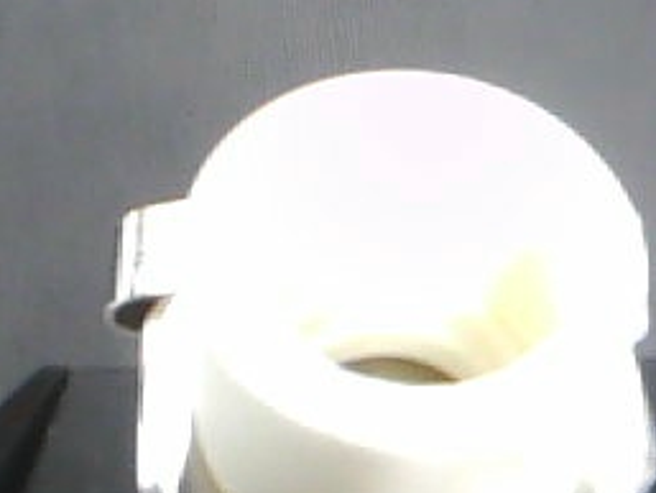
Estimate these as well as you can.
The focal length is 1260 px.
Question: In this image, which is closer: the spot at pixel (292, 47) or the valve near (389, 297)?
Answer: The valve near (389, 297).

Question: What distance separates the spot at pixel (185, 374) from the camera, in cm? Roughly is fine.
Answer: 10 cm.

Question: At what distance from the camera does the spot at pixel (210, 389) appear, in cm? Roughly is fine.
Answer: 9 cm.

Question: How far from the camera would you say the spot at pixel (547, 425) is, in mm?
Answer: 88 mm.

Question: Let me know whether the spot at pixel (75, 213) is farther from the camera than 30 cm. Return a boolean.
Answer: True

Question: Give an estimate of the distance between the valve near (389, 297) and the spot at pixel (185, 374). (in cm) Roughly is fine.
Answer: 2 cm.

